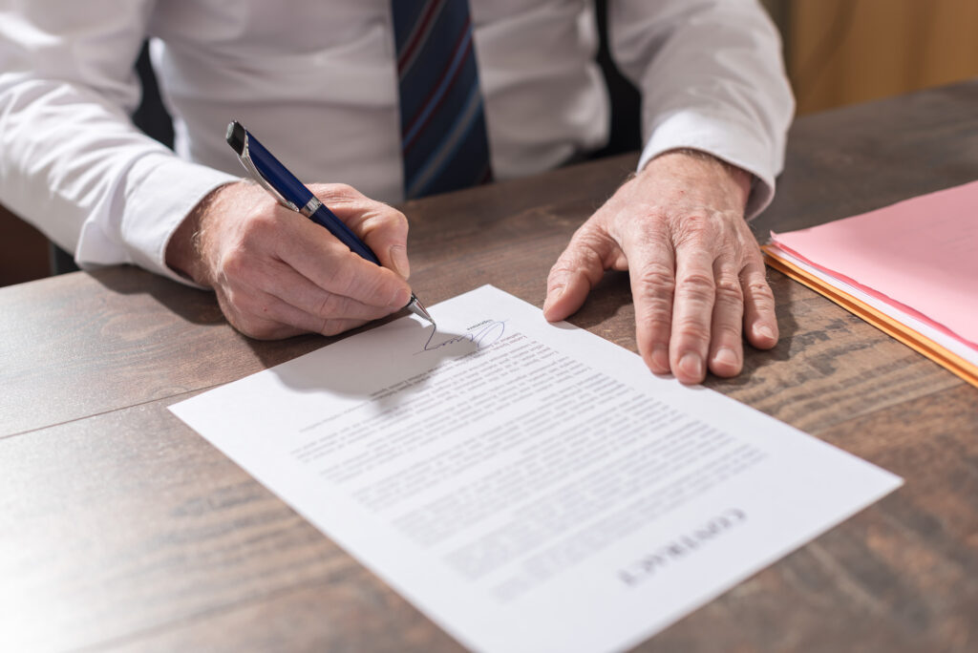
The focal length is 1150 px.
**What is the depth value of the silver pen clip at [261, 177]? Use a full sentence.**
The silver pen clip at [261, 177] sits 0.542 m from the camera.

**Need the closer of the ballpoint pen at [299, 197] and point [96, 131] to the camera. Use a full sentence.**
Between the ballpoint pen at [299, 197] and point [96, 131], the lens is nearest to the ballpoint pen at [299, 197].

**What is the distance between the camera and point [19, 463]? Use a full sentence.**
Seen from the camera, point [19, 463] lies at a depth of 0.498 m.

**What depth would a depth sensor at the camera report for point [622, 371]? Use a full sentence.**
Point [622, 371] appears at a camera distance of 0.521 m.

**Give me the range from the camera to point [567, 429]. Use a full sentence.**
From the lens, point [567, 429] is about 0.480 m away.

